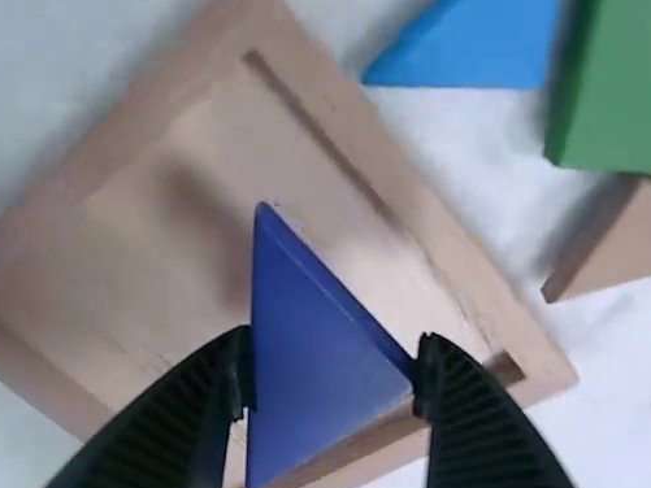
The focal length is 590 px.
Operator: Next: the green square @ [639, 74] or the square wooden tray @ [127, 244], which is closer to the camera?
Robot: green square
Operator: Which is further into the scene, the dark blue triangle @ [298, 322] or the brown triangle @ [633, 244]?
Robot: brown triangle
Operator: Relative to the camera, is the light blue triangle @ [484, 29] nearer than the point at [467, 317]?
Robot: yes
